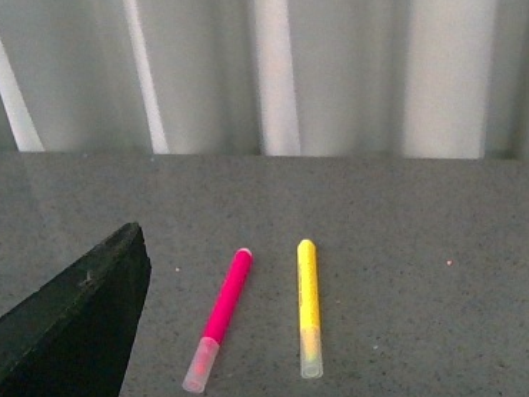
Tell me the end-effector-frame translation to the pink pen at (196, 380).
Left by 3.9 inches / down by 11.5 inches / forward by 6.9 inches.
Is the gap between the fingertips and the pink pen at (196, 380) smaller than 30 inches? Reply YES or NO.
YES.
